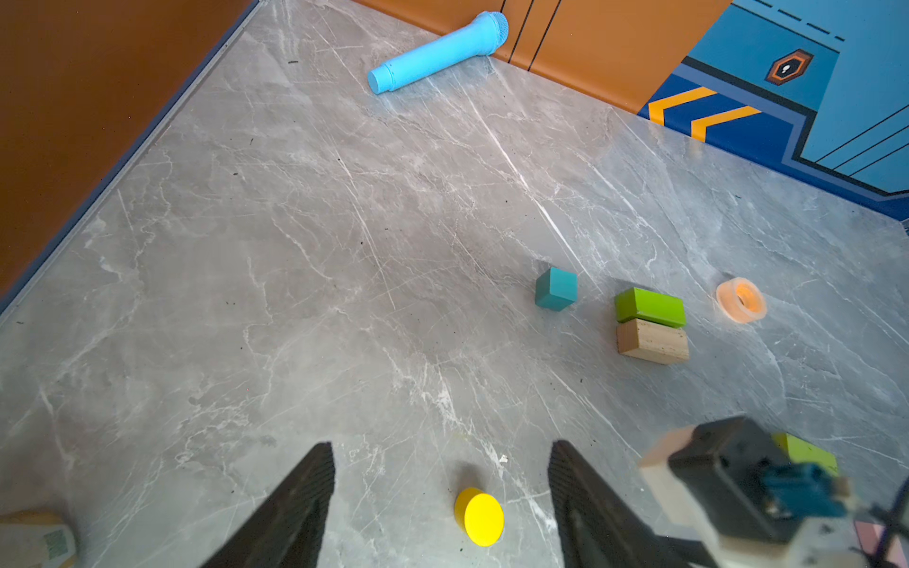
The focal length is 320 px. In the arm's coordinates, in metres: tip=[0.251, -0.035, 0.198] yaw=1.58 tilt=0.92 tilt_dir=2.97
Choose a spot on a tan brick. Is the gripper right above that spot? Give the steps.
Tan brick: pixel (652, 341)
Where the gripper would land: (387, 446)
Error right in the picture: about 0.258 m
Error up in the picture: about 0.085 m
Picture right, in the arm's axes = (cos(yaw), sin(yaw)) = (cos(1.58), sin(1.58)) = (-0.009, 1.000)
Picture up, in the arm's axes = (-sin(yaw), cos(yaw)) = (-1.000, -0.009)
Move = error right * picture right + error up * picture up = 0.258 * (-0.009, 1.000) + 0.085 * (-1.000, -0.009) = (-0.087, 0.257) m
Target = tip + move = (0.251, -0.035) + (-0.087, 0.257) = (0.164, 0.222) m
Distance to move = sqrt((-0.087)^2 + 0.257^2) = 0.271 m
Lined up (within 0.02 m)? 0.271 >= 0.02, so no
